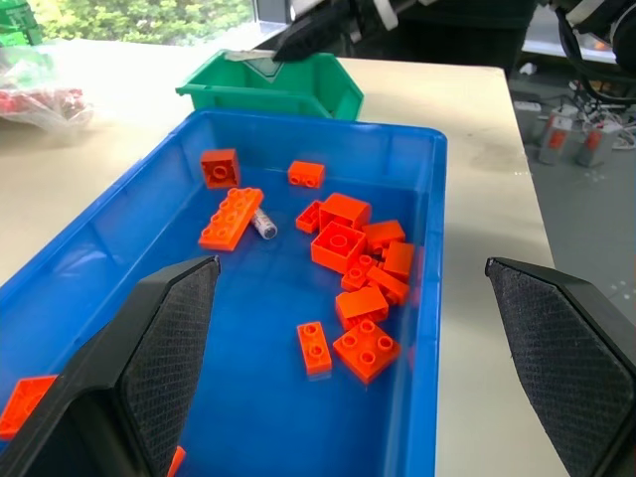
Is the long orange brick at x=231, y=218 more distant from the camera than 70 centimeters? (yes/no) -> no
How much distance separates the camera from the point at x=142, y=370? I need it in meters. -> 0.06 meters
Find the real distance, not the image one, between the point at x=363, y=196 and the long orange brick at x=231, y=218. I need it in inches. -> 5 inches
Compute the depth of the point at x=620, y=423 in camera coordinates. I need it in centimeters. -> 6 centimeters
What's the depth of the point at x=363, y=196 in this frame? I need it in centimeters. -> 34 centimeters
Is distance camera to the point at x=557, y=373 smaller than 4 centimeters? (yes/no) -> no
